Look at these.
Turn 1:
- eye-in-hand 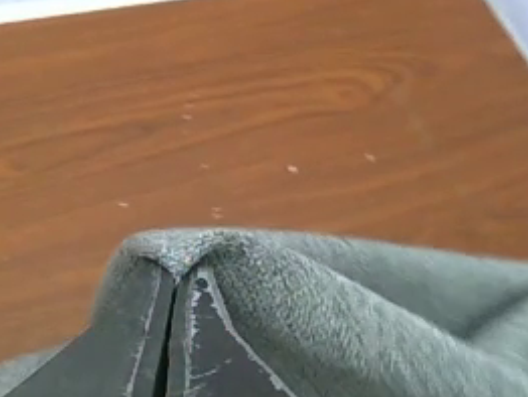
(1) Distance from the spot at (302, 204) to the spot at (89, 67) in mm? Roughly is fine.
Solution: about 239 mm
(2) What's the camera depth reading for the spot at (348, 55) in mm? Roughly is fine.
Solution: about 836 mm
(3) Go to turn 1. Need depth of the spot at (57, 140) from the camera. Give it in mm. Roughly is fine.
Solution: about 685 mm
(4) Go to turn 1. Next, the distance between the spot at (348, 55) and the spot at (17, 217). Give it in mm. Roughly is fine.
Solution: about 390 mm
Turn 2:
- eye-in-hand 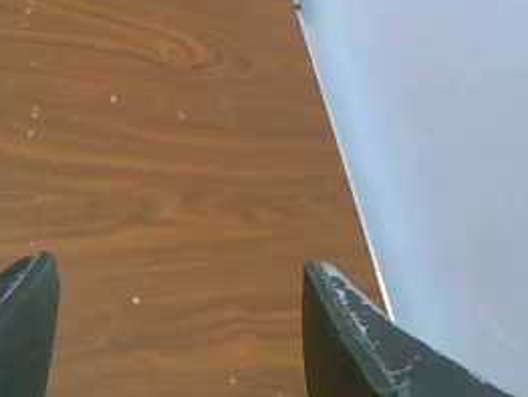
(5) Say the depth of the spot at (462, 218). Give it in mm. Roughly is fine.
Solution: about 939 mm
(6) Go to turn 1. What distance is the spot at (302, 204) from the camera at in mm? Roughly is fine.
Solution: about 725 mm
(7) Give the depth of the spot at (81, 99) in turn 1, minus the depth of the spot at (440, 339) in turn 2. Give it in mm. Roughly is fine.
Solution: -240 mm
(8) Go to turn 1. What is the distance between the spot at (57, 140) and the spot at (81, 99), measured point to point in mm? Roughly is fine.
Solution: about 49 mm
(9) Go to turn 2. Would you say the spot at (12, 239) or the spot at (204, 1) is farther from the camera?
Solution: the spot at (204, 1)
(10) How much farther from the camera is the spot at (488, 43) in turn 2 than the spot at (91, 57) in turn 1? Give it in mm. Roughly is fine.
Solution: 182 mm
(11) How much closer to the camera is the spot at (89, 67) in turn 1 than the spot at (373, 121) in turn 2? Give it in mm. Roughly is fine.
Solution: 291 mm
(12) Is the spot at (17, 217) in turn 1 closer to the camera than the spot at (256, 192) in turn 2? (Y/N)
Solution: Y
